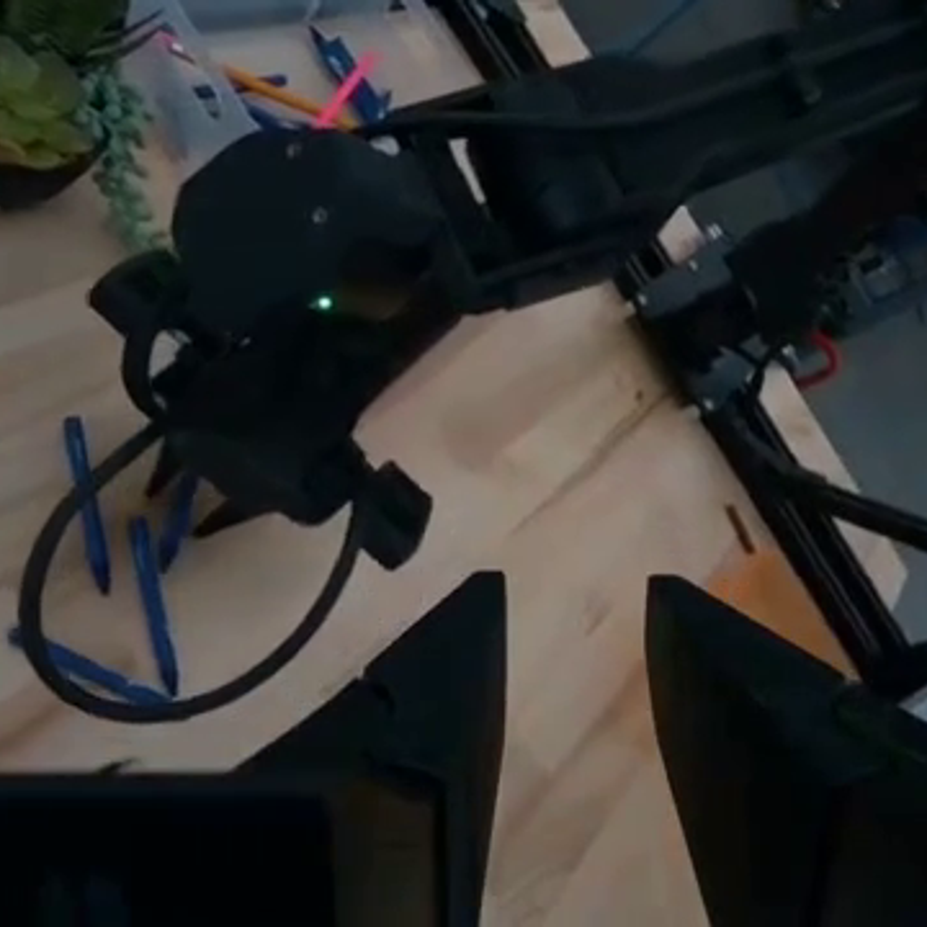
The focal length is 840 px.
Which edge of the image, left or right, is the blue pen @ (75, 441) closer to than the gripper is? Left.
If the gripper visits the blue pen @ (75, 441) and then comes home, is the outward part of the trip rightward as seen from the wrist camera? No.
